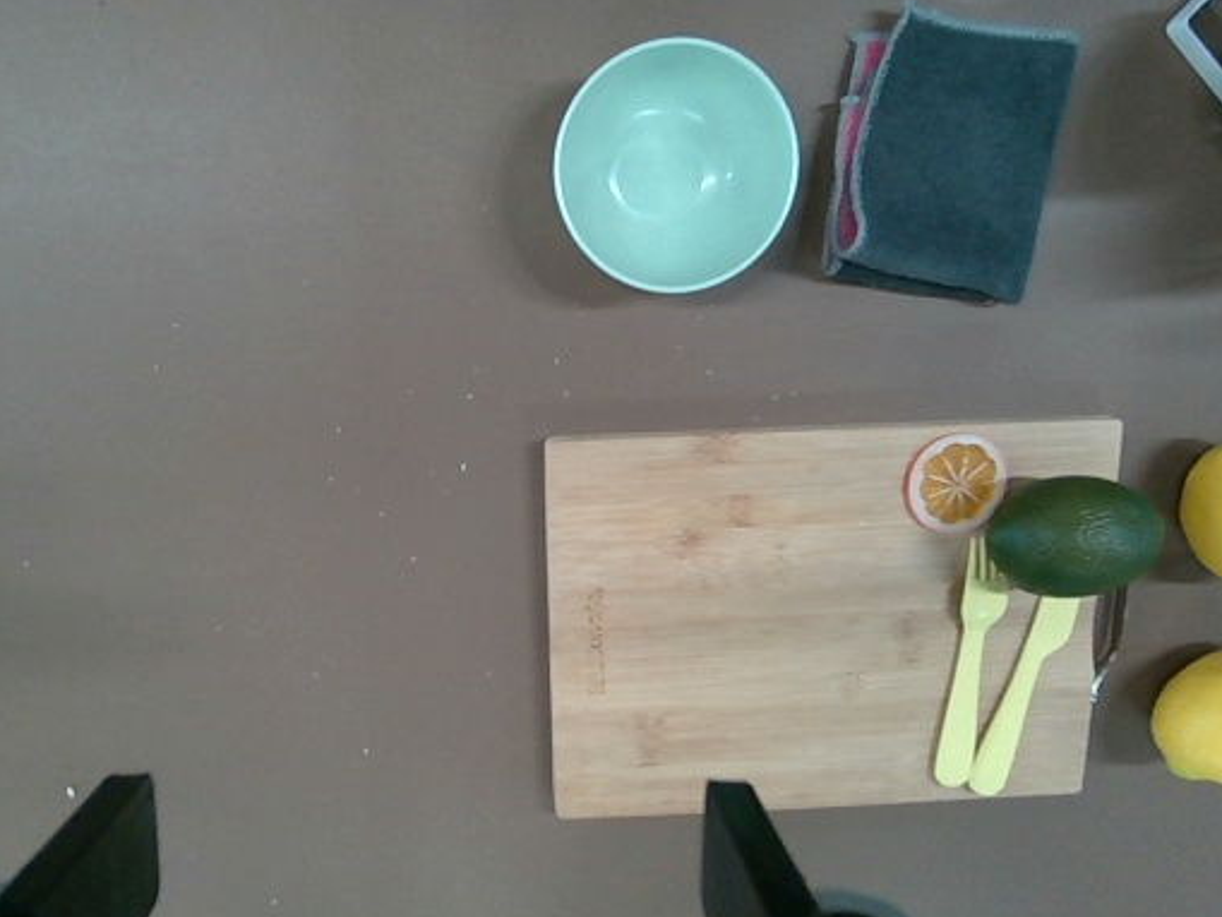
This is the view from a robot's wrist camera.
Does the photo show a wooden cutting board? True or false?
True.
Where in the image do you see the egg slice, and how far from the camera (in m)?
I can't find the egg slice in this picture.
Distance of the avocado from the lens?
0.478 m.
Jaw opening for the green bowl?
0.120 m.
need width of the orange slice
0.058 m.
